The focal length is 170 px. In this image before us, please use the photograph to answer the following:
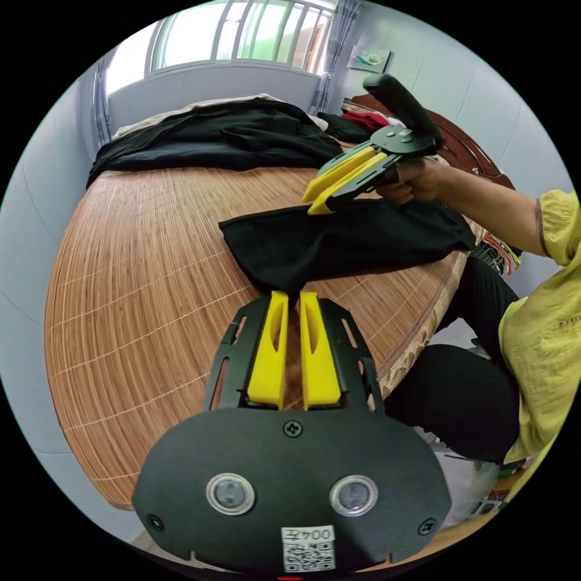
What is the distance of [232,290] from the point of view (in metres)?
0.290

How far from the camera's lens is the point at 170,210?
1.189 feet

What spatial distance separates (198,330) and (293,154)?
0.712 metres

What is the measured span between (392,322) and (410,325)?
51mm

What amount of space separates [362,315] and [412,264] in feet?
0.868

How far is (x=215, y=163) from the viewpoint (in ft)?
1.586

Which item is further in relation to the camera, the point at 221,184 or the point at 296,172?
the point at 296,172

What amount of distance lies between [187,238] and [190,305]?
17.0 cm

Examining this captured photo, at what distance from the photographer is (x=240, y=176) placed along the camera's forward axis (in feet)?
1.614

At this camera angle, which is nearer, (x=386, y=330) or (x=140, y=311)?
(x=140, y=311)

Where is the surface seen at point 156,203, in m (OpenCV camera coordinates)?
(-0.406, -0.275, 0.369)

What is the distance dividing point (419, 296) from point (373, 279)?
14.6 cm

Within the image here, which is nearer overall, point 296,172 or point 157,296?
point 157,296

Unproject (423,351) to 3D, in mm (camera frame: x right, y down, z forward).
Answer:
(312, 132, 320)

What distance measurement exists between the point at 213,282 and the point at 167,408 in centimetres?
22.3

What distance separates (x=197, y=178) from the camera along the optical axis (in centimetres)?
45.4

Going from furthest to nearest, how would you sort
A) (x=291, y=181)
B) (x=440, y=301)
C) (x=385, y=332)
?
(x=291, y=181)
(x=440, y=301)
(x=385, y=332)

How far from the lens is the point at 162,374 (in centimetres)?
19.6

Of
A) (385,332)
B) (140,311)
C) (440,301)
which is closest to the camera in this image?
(140,311)

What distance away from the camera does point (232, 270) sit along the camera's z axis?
12.18 inches

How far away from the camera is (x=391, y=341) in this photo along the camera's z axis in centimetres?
29.3

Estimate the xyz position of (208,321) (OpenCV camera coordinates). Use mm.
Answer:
(-135, 41, 256)

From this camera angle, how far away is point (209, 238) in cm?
33.7
